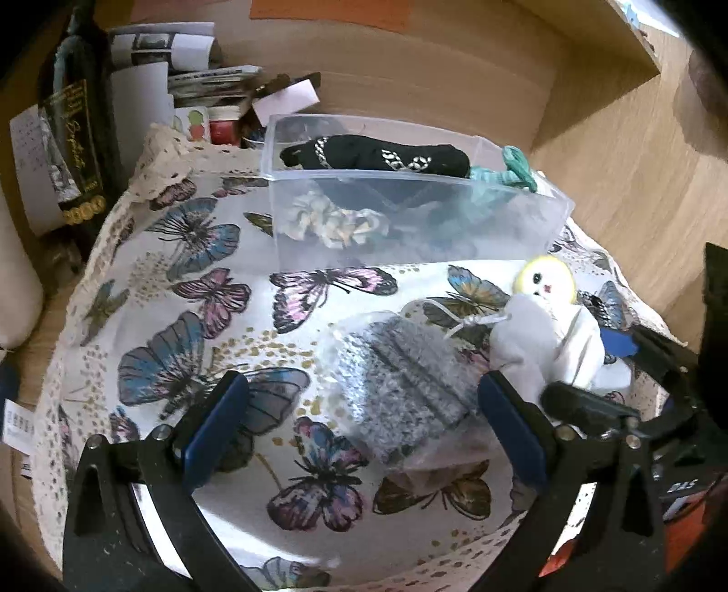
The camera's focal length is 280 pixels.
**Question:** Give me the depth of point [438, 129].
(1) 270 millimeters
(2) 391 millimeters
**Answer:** 1

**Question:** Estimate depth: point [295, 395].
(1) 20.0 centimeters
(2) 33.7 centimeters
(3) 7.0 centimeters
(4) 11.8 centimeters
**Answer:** 4

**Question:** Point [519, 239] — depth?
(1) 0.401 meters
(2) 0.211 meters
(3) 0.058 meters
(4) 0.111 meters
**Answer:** 2

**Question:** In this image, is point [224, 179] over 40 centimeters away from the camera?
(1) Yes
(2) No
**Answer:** 2

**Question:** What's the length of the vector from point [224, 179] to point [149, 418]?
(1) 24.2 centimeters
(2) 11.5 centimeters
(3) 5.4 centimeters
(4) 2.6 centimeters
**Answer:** 1

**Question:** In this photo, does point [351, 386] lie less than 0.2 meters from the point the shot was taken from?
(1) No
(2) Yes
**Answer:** 2

